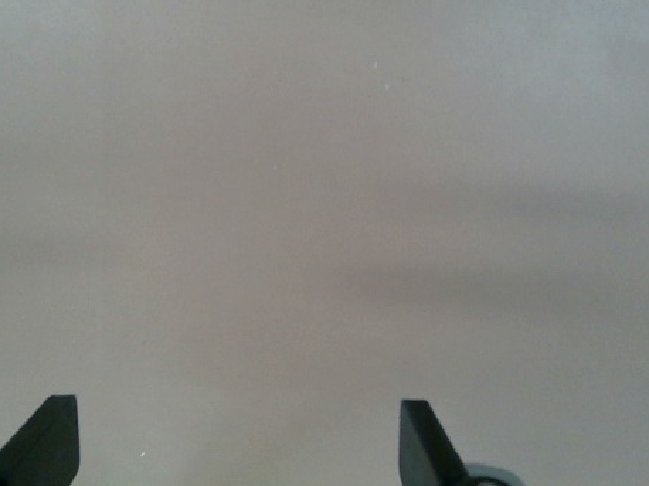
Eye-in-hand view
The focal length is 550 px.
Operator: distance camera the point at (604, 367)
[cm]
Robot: about 61.9 centimetres
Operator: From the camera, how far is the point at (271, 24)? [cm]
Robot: about 48.0 centimetres
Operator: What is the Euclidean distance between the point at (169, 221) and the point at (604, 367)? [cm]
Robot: about 48.6 centimetres
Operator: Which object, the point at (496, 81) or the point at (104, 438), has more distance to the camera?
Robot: the point at (104, 438)
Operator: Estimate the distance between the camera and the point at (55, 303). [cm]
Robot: about 55.0 centimetres
